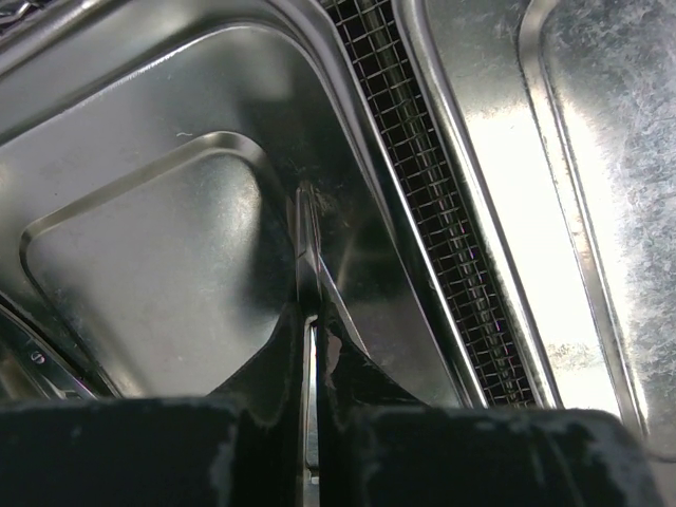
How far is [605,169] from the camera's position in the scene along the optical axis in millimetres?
133

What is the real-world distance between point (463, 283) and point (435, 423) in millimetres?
115

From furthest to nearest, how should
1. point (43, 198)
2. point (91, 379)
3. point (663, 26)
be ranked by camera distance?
point (91, 379) > point (43, 198) > point (663, 26)

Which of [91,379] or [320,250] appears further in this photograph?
[91,379]

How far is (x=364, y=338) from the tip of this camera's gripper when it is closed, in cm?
2.2

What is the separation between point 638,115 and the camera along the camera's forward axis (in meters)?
0.127

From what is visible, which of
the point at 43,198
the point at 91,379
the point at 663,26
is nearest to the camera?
the point at 663,26

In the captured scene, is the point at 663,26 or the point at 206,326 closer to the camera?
the point at 663,26

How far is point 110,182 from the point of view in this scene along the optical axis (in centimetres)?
13.8

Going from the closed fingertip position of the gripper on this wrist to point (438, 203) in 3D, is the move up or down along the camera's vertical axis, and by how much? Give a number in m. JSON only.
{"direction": "up", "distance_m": 0.034}

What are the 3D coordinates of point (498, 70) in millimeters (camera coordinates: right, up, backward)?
(43, 49, -123)

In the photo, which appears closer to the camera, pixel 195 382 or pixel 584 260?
pixel 584 260

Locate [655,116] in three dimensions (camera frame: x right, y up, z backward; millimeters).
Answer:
(86, 37, -127)

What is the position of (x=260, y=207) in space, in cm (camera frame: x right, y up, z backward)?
(-2.4, 1.4, -14.1)

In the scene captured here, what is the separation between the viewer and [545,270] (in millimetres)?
145

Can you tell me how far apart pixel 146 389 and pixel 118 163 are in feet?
0.282

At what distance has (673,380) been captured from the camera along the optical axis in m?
0.159

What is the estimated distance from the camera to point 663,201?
136 mm

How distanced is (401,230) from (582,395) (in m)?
0.090

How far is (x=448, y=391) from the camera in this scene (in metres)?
0.165

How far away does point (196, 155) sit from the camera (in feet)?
0.442

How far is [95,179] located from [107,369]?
72 millimetres

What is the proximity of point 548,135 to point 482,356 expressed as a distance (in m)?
0.073

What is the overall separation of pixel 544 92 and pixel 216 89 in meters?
0.090

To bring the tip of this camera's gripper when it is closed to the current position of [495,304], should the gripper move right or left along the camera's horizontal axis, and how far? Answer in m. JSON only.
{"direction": "right", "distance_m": 0.058}

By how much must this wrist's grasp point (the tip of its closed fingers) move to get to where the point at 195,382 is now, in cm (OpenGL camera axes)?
(-4.4, -2.9, -1.8)

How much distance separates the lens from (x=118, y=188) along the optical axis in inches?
5.47
